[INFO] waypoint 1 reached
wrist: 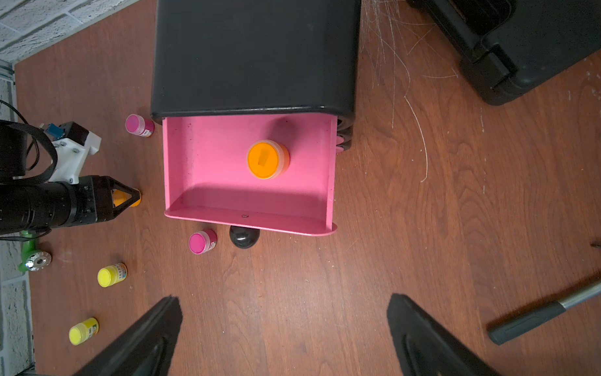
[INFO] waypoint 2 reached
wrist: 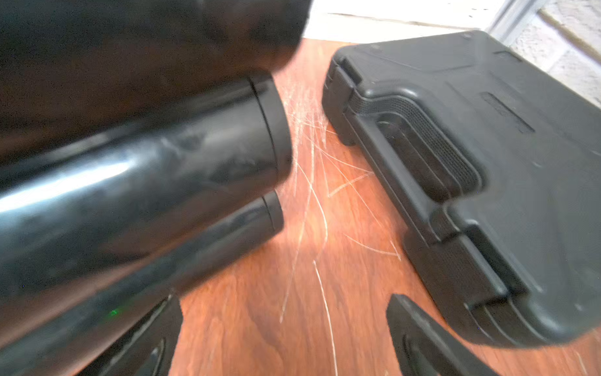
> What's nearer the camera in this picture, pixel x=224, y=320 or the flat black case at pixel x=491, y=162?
Pixel x=224, y=320
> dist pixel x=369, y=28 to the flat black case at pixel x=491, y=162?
0.311m
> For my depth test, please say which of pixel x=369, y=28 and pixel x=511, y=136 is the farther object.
Pixel x=369, y=28
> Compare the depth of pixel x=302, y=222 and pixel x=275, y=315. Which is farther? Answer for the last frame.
Pixel x=302, y=222
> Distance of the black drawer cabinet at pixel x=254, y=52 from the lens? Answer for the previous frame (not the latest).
0.172m
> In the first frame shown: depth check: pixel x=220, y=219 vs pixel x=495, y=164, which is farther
Pixel x=495, y=164
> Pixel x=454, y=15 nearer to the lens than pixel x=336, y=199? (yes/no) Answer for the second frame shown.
No
